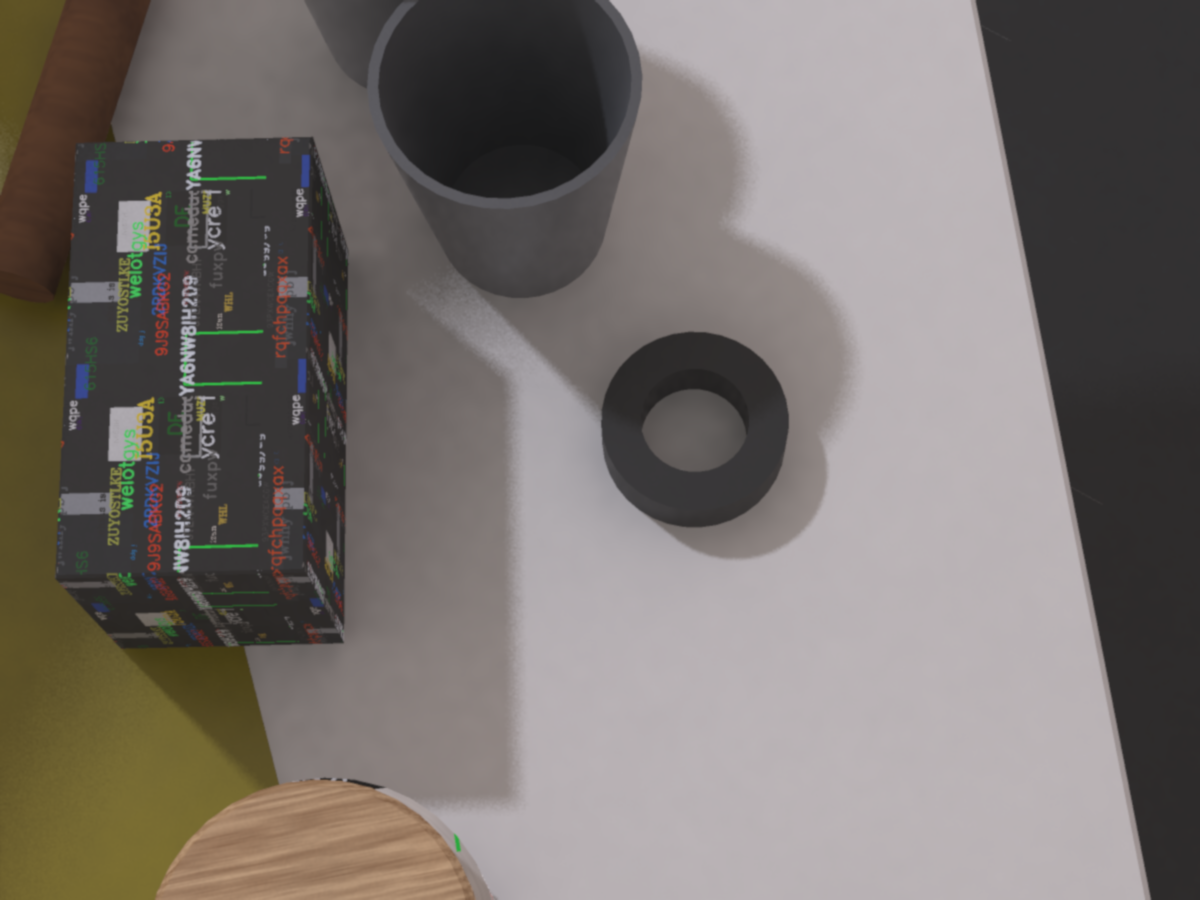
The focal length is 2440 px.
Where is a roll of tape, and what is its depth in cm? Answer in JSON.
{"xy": [715, 375], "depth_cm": 72.6}
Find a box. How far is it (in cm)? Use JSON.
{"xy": [205, 395], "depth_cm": 65.3}
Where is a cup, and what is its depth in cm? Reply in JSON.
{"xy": [509, 130], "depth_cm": 75.5}
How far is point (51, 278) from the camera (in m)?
0.74
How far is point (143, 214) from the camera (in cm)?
66.9
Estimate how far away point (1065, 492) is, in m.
0.73
